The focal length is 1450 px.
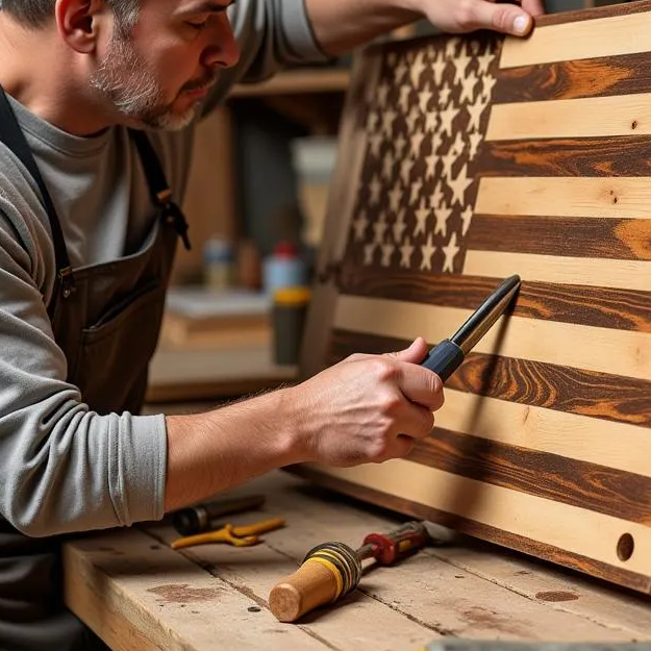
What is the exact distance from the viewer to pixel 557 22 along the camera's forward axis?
1.60 meters

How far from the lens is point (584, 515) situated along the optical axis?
55.3 inches

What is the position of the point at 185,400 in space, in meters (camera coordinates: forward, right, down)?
(2.64, -0.25, 0.14)

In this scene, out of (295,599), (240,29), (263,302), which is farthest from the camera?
(263,302)

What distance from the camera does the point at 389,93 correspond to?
192 centimetres

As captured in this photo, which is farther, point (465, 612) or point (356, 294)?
point (356, 294)

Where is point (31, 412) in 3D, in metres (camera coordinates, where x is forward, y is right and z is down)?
(1.48, -0.30, 0.09)

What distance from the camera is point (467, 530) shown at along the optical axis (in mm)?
1561

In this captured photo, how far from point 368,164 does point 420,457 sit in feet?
1.52

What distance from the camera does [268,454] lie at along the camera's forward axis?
1514 millimetres

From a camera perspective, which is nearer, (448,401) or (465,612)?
(465,612)

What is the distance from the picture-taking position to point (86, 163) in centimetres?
178

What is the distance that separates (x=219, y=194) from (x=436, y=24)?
231cm

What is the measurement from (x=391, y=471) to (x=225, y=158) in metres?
2.48

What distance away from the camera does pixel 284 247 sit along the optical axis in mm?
3306

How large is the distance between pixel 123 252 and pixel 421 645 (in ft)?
2.50

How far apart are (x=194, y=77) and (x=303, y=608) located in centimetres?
70

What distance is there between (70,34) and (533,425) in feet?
2.30

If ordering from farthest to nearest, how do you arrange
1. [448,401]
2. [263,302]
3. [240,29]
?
[263,302], [240,29], [448,401]

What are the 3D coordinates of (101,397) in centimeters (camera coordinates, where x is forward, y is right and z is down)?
(186, -29, 9)

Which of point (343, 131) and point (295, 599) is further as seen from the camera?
point (343, 131)

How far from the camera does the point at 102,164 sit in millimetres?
1806

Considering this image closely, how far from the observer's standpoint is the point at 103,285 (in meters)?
1.79
